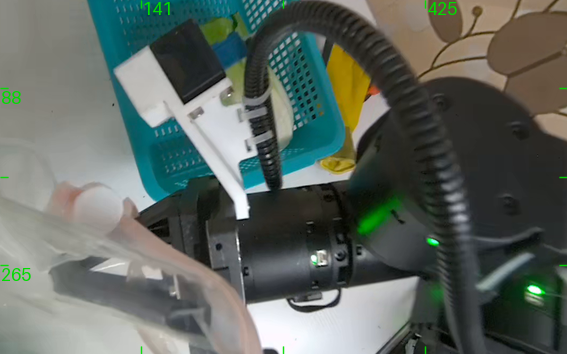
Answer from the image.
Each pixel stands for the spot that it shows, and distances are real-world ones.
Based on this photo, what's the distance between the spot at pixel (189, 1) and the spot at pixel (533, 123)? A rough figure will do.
19 in
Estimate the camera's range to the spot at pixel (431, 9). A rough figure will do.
27 in
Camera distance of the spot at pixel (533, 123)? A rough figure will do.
5 in
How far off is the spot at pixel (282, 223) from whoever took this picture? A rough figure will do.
7 in
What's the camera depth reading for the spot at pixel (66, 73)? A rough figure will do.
16 in
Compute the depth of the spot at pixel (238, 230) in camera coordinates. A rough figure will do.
7 in
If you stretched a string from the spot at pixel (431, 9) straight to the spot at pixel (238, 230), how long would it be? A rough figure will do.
26 in
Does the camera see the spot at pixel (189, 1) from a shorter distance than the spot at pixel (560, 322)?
no
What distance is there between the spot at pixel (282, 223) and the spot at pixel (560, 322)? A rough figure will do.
6 in
